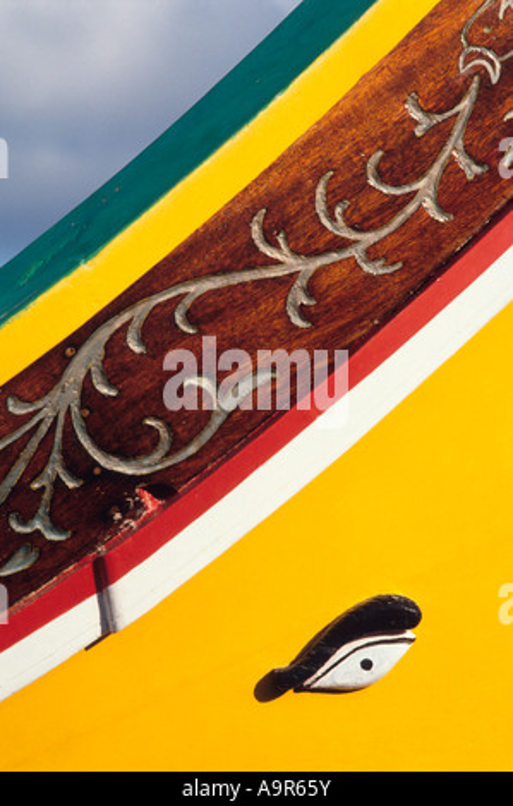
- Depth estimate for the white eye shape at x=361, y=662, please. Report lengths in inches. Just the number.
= 47.1
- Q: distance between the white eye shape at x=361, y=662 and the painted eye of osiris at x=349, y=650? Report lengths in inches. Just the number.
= 0.7
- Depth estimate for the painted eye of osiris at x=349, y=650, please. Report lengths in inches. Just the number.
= 47.0
